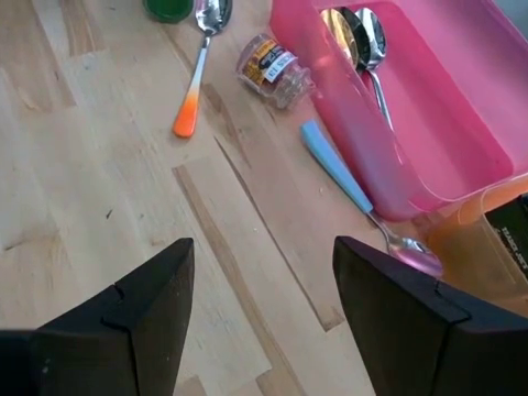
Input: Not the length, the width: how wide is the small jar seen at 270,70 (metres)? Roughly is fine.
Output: Approx. 0.04 metres.
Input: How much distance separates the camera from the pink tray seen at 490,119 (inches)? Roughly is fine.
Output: Approx. 14 inches.
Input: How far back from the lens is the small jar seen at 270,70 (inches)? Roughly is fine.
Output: Approx. 11 inches.
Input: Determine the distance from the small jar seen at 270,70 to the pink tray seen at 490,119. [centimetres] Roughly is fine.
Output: Approx. 24 centimetres.
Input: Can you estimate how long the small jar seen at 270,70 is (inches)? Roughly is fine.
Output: Approx. 2 inches.
